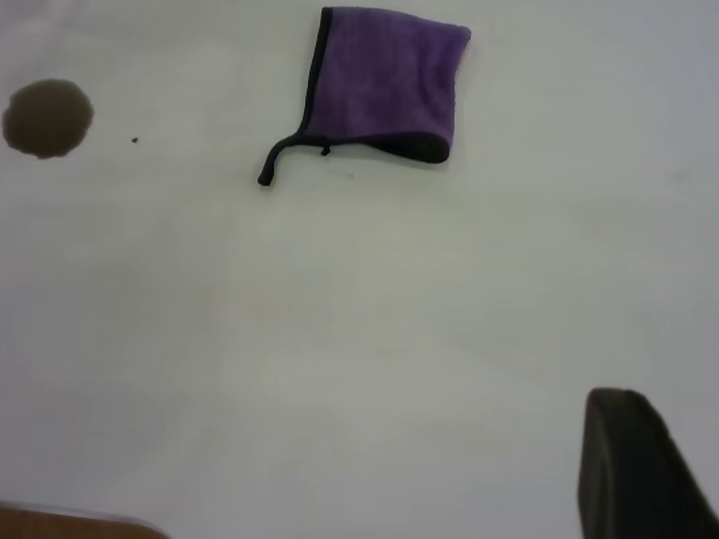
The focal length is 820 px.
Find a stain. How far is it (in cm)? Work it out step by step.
Position in the image: (48, 114)
Endpoints: (10, 104), (86, 131)
Size in the image = sqrt((86 - 10)**2 + (131 - 104)**2) = 81 px
Physical size ~ 5.9 cm
Depth = focal length * physical size / size in the image = 820 * 5.9 / 81 = 59.7 cm
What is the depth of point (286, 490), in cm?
45.7
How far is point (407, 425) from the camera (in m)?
0.476
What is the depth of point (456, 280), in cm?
52.1
